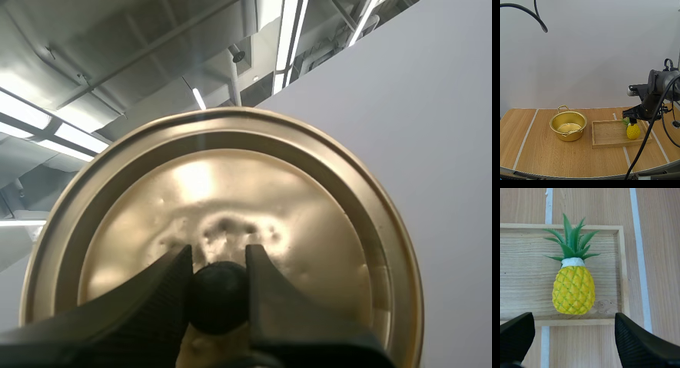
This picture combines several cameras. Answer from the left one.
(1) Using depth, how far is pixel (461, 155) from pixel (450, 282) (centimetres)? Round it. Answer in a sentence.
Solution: The distance from pixel (461, 155) to pixel (450, 282) is 14 centimetres.
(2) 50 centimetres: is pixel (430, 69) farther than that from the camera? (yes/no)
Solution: no
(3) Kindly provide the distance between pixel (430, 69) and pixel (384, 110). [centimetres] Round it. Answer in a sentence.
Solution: The actual distance between pixel (430, 69) and pixel (384, 110) is close to 8 centimetres.
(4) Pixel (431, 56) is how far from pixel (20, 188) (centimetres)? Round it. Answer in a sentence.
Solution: The direct distance between pixel (20, 188) and pixel (431, 56) works out to 262 centimetres.
